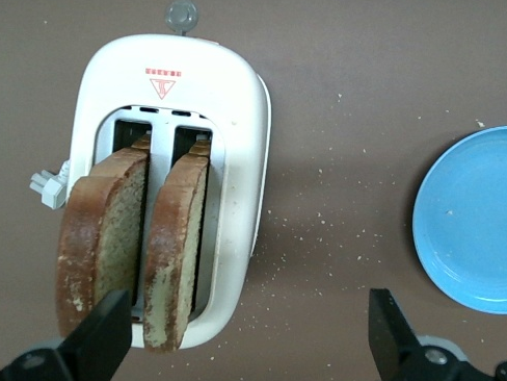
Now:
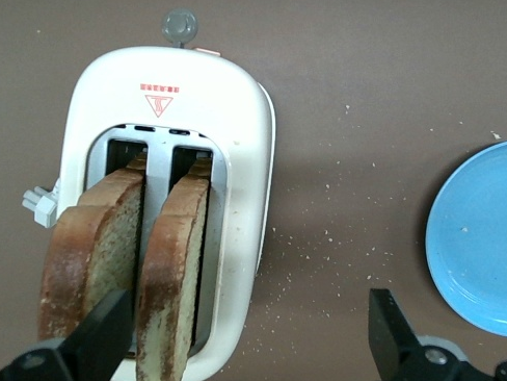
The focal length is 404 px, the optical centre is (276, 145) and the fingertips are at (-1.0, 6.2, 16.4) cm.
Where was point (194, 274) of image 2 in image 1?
[194, 243]
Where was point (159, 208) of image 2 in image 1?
[163, 181]
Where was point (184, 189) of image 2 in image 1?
[185, 165]
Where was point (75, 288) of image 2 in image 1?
[88, 247]
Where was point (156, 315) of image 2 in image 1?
[161, 272]
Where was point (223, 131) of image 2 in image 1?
[222, 112]
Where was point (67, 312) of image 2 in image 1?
[81, 268]
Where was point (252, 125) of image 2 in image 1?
[249, 108]
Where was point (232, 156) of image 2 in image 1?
[230, 136]
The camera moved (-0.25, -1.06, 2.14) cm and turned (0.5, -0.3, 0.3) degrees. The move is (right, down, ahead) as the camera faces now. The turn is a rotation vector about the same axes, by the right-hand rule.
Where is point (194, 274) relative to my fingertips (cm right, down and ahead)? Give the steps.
Same point in image 1: (194, 243)
Lens distortion: small
With the camera's turn undone = (194, 243) rotated by (-0.5, 0.3, -0.3) degrees = (197, 247)
Parallax in y = 247 - 274 = -27 px
Pixels from centre = 247 - 145 = 102 px
Depth = (focal length × move down - pixels from centre × move ahead) / parallax = (404 × (-1.06) - 102 × 2.14) / (-27) = (-428.24 - 218.28) / (-27) = -646.52 / (-27) = 23.9 cm
Right of the camera = (x - centre x) × depth / focal length = (194 - 276) × 23.9 / 404 = -4.9 cm
Down from the camera = (y - centre y) × depth / focal length = (274 - 145) × 23.9 / 404 = 7.6 cm
Offset = (right, down, depth) - fingertips = (-4.9, 7.6, 23.9) - (-1.0, 6.2, 16.4) = (-3.9, 1.4, 7.5) cm
Is that point where the fingertips would close? no
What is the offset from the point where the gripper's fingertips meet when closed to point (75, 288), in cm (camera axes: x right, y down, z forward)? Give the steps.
Same point in image 1: (88, 247)
Lens distortion: small
With the camera's turn undone = (88, 247) rotated by (-0.5, 0.3, -0.3) degrees = (91, 251)
Parallax in y = 251 - 288 = -37 px
Pixels from centre = 251 - 145 = 106 px
Depth = (focal length × move down - pixels from centre × move ahead) / parallax = (404 × (-1.06) - 106 × 2.14) / (-37) = (-428.24 - 226.84) / (-37) = -655.08 / (-37) = 17.7 cm
Right of the camera ≈ -8.9 cm
Down from the camera ≈ 6.4 cm
Offset = (right, down, depth) - fingertips = (-8.9, 6.4, 17.7) - (-1.0, 6.2, 16.4) = (-7.9, 0.2, 1.3) cm
Is that point where the fingertips would close? no
